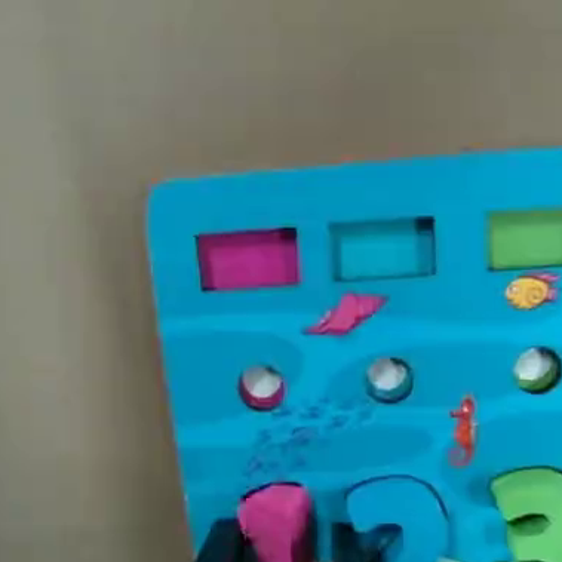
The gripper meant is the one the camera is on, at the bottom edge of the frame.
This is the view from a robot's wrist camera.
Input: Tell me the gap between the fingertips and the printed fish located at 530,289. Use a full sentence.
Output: Measured at the fingertips, my distance to the printed fish located at 530,289 is 9.4 centimetres.
